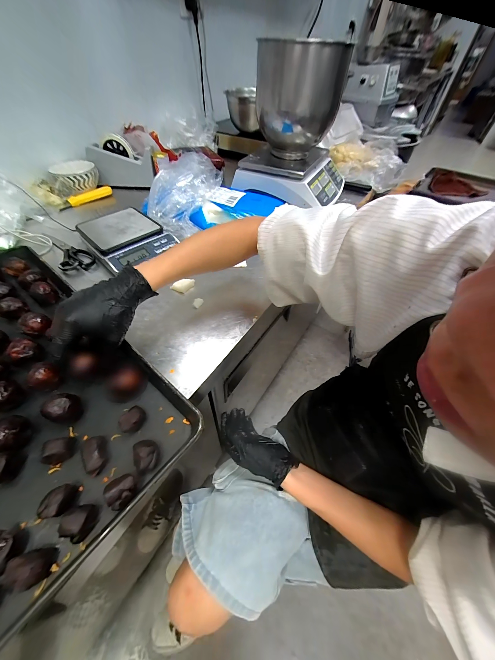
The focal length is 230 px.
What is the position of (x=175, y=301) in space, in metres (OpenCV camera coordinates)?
(-0.143, -0.056, 0.460)

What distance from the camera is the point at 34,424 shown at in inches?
12.06

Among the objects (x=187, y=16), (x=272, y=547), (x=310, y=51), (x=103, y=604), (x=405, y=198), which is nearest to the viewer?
(x=405, y=198)

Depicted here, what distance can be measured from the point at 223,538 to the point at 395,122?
2.019 metres

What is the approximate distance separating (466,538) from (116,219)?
0.795 meters

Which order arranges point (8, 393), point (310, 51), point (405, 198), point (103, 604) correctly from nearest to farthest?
point (405, 198) → point (8, 393) → point (310, 51) → point (103, 604)

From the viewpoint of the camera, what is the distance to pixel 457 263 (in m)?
0.200

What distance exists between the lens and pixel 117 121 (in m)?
0.893

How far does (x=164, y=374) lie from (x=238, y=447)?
18.4 cm

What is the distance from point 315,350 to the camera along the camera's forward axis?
51.77 inches

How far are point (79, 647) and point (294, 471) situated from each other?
89.2cm

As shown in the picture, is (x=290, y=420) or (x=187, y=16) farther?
(x=187, y=16)

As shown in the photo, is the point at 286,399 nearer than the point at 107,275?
No

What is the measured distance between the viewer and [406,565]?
31.8 centimetres

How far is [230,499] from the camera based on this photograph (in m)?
0.400

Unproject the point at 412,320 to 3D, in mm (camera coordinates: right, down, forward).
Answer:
(162, -10, 229)

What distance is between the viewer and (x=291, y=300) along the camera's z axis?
0.427 metres

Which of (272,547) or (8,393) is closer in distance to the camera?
(8,393)

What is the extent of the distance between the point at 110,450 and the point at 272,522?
273 millimetres

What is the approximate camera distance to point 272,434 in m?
0.488

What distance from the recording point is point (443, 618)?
0.818ft

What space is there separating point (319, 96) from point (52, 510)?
914 millimetres

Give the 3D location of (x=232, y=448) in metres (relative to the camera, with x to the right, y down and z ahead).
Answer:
(-0.027, 0.220, 0.431)
